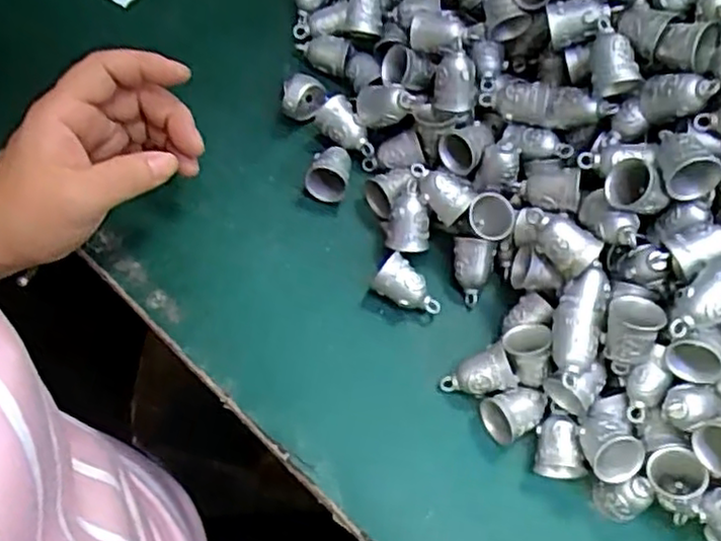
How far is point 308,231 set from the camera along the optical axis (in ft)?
1.35

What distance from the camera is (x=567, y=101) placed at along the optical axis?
376 mm

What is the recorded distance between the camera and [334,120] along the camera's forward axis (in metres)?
0.42

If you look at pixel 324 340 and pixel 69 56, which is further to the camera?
pixel 69 56

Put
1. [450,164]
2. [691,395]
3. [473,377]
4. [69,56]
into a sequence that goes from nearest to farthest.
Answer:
[691,395], [473,377], [450,164], [69,56]

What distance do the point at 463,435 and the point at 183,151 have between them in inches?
8.24

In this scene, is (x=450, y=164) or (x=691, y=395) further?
(x=450, y=164)

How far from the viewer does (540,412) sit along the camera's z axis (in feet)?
1.17

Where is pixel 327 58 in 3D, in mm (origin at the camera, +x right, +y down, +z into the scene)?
(-20, -131, 440)

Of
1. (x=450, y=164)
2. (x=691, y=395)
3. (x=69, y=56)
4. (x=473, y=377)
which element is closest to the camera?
(x=691, y=395)

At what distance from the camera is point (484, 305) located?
0.39 metres

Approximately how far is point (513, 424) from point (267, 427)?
0.12m

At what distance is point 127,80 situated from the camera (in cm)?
36.0

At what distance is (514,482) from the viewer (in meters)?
0.36

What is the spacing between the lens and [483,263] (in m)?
0.38

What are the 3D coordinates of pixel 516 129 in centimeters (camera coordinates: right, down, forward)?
(8.6, -7.8, 39.2)

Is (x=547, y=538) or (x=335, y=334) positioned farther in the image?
(x=335, y=334)

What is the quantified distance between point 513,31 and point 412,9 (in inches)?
2.62

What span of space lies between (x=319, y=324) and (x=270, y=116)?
13.6cm

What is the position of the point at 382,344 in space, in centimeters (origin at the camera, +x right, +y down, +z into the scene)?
(1.2, 4.0, 38.7)

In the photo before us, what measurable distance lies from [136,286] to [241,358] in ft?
0.23

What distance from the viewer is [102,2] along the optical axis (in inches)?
18.58

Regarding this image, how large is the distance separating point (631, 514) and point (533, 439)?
0.06 m
